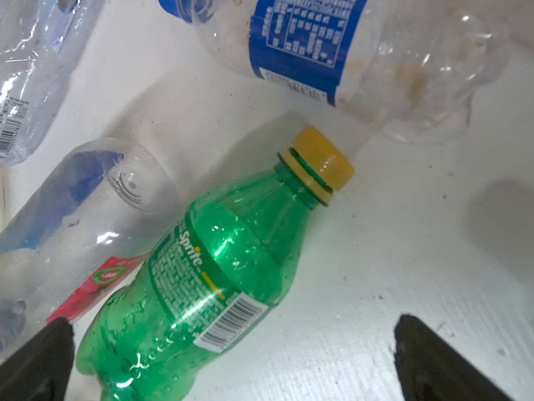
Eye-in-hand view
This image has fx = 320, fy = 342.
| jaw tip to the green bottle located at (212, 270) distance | 43 mm |
